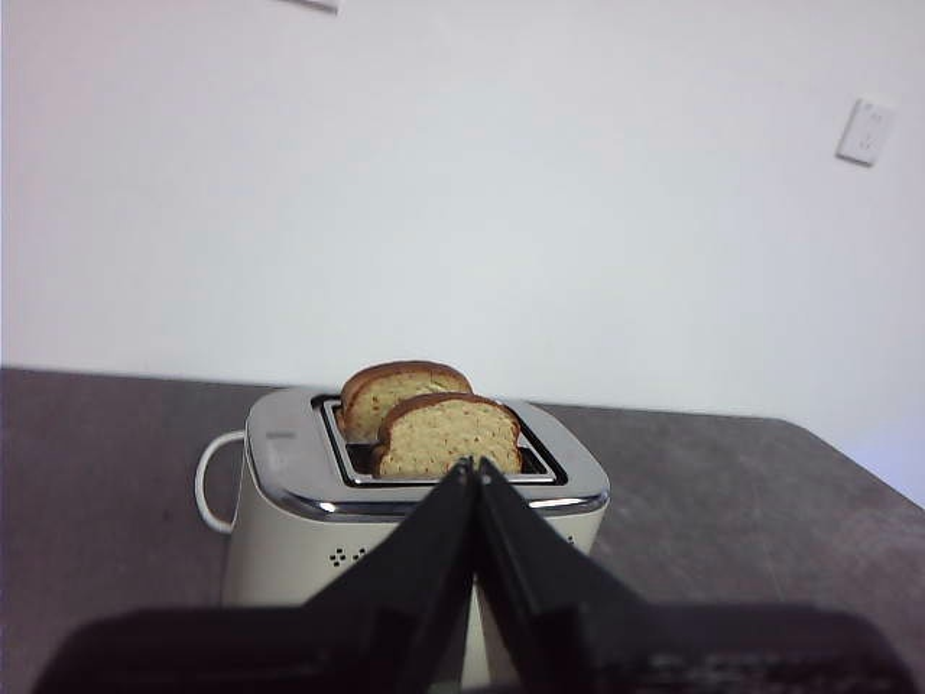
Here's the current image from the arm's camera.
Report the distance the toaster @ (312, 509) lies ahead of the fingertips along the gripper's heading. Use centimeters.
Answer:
20.3 centimeters
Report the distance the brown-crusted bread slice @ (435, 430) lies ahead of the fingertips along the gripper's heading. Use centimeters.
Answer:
27.0 centimeters
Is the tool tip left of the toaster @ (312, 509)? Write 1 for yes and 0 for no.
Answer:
0
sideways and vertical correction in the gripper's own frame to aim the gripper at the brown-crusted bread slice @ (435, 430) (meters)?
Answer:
0.025 meters to the left and 0.130 meters down
